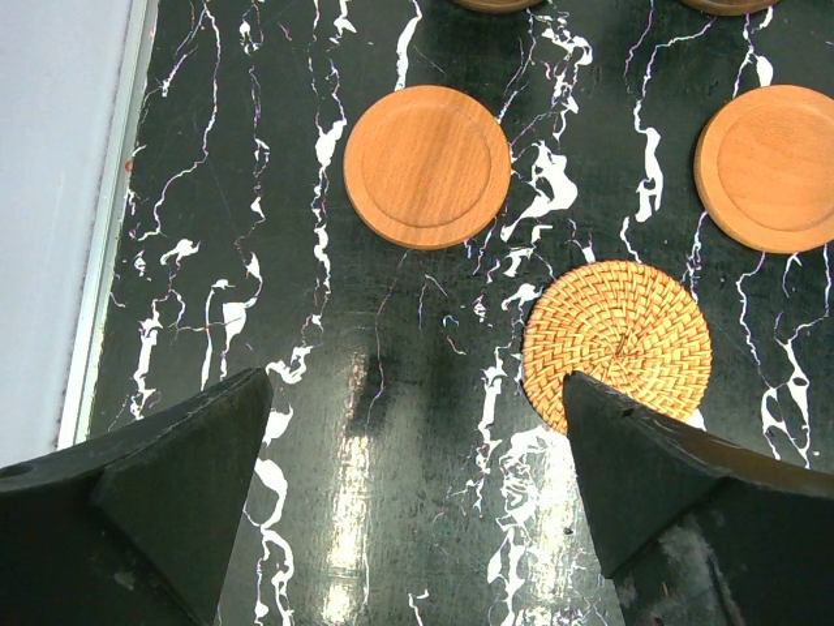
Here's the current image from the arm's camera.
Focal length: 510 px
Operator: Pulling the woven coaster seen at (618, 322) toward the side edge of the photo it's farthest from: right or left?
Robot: Left.
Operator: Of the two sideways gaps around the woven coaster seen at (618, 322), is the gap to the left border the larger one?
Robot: Yes.
